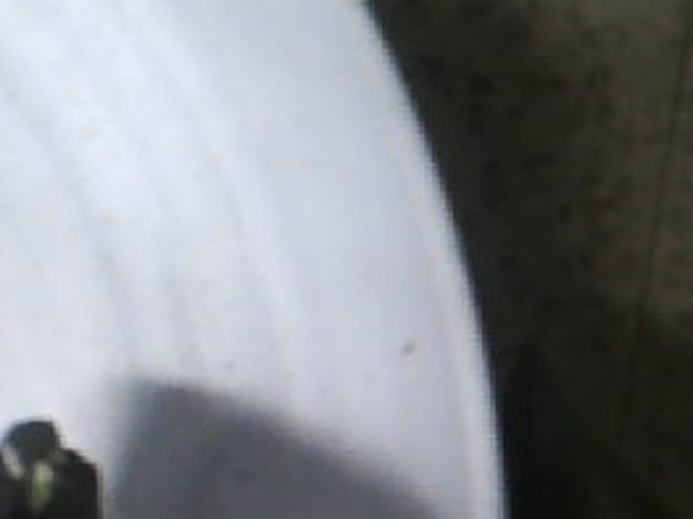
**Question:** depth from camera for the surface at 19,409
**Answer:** 13.9 cm

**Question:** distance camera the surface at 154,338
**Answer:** 13.6 cm

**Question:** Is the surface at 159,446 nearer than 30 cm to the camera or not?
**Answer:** yes

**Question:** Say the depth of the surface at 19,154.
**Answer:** 14.0 cm

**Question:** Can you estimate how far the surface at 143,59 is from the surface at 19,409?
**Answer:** 4.0 cm

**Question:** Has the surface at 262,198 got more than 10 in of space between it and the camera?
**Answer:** no

